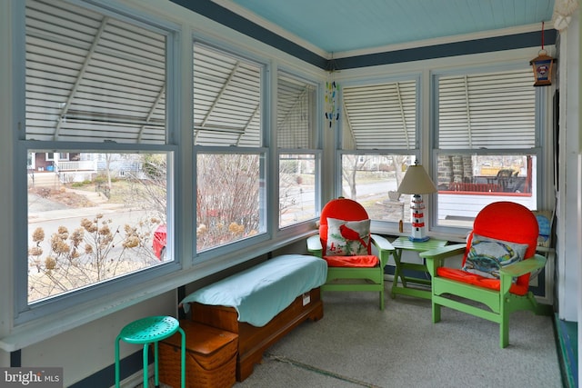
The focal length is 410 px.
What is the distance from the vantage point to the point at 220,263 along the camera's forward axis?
3.15 metres

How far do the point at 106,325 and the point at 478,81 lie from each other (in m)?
3.85

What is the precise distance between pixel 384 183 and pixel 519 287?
5.96ft

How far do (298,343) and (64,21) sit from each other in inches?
100

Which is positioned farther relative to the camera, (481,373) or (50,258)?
(481,373)

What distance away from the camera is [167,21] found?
8.68 feet

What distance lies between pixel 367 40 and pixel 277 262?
7.93 ft

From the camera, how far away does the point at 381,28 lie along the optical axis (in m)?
3.81

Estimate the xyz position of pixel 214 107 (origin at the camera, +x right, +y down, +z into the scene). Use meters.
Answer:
(-0.59, -0.67, 3.19)

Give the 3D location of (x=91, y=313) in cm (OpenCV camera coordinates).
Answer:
(-105, 63, 218)

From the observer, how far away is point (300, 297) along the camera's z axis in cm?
330

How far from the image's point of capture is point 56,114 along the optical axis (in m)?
2.12

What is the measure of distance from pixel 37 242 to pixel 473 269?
3126 millimetres

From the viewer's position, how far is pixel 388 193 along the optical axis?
15.0ft

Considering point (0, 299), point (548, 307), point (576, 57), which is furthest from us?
point (548, 307)

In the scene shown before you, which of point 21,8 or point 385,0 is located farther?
point 385,0

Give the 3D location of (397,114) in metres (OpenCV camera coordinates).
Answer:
(1.17, -0.86, 4.51)

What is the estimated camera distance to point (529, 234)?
3.34 m

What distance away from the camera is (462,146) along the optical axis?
4.20 m

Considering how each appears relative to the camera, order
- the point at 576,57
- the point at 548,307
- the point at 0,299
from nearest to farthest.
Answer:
the point at 0,299
the point at 576,57
the point at 548,307

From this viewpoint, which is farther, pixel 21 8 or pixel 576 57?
pixel 576 57

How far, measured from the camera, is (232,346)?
8.29 ft

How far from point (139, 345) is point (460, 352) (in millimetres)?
2178
